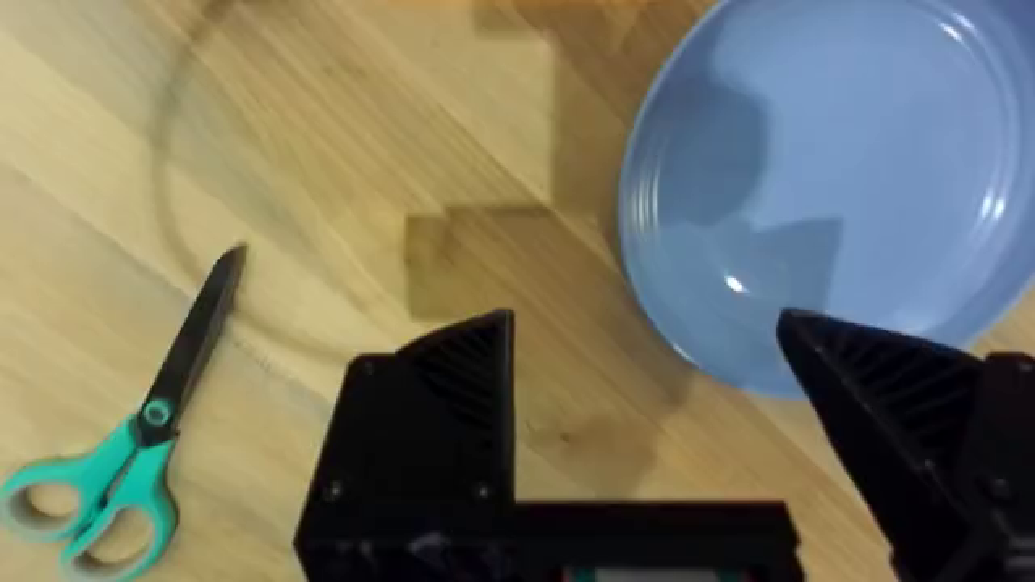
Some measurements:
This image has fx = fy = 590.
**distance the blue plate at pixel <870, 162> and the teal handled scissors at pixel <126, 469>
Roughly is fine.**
Roughly 370 mm

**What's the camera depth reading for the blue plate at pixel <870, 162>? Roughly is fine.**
Roughly 247 mm

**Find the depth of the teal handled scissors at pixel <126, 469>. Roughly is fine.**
Roughly 289 mm

